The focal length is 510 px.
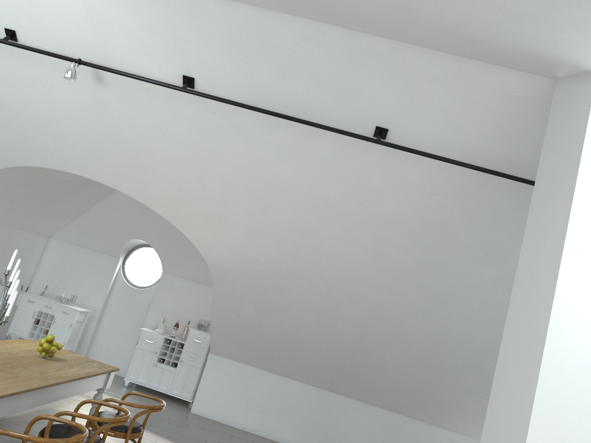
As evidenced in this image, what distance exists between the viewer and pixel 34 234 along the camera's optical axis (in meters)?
8.71

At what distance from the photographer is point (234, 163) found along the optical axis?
5396 millimetres

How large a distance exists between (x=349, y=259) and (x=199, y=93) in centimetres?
248

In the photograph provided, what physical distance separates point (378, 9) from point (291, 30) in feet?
4.37

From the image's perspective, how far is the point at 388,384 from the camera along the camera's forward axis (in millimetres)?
7187

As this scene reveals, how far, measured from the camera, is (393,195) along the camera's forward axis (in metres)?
5.12

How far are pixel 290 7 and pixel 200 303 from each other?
6.07 m

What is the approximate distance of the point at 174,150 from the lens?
5.51 meters

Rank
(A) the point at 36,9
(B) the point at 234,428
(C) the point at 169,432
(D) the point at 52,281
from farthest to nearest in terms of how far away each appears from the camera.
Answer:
(D) the point at 52,281
(B) the point at 234,428
(C) the point at 169,432
(A) the point at 36,9

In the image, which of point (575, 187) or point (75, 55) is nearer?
point (575, 187)

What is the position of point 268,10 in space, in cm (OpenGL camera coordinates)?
(-22, 163, -426)

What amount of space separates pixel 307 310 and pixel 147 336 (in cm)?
308

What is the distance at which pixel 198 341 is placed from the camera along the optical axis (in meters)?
8.13

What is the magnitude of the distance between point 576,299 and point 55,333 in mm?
7654

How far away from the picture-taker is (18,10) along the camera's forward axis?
16.1 ft

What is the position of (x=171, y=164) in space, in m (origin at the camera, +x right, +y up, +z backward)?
(-1.37, 0.46, -5.64)

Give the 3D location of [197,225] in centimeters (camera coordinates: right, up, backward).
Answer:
(-118, -23, -615)

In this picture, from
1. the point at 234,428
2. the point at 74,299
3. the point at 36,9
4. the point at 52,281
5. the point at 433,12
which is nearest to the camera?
the point at 433,12

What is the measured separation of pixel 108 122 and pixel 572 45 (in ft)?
14.6

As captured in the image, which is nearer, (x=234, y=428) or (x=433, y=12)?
(x=433, y=12)

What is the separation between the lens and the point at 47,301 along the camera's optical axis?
325 inches

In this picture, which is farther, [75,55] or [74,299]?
[74,299]

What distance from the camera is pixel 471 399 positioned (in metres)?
6.90
